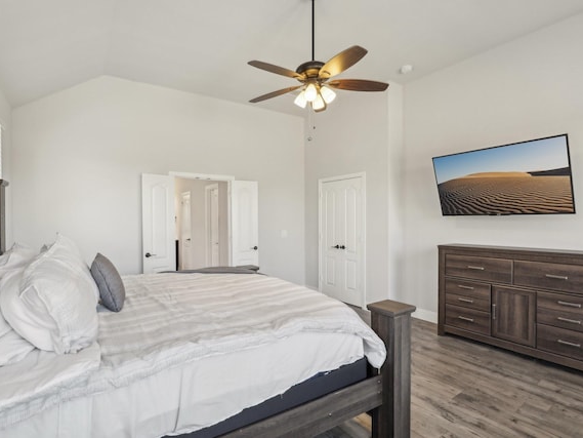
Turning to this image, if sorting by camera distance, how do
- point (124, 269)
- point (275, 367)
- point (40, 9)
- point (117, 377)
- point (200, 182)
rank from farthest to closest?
point (200, 182)
point (124, 269)
point (40, 9)
point (275, 367)
point (117, 377)

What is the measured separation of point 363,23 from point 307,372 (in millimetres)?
3018

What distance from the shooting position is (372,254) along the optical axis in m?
4.62

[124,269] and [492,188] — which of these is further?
[124,269]

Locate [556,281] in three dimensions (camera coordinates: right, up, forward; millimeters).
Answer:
(2320, -547, 2886)

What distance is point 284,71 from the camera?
2532mm

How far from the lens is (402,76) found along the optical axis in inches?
166

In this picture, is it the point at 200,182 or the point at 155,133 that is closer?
the point at 155,133

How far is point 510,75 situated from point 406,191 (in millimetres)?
1700

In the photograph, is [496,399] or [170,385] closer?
[170,385]

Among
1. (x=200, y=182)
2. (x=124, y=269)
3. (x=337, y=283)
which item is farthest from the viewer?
(x=200, y=182)

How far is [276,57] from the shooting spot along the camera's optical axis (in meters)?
3.66

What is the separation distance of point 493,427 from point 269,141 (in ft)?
15.2

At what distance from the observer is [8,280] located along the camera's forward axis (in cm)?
126

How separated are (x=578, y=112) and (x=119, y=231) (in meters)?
5.18

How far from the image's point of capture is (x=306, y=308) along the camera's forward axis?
73.9 inches

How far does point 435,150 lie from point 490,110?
2.35 feet

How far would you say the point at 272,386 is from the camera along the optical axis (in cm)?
147

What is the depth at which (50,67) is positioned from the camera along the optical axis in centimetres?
309

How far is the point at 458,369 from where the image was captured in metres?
2.89

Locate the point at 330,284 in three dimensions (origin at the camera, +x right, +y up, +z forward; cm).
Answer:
(64, -108, 536)

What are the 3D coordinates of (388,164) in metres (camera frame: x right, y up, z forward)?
(1.31, 0.73, 4.39)

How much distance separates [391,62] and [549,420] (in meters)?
3.61
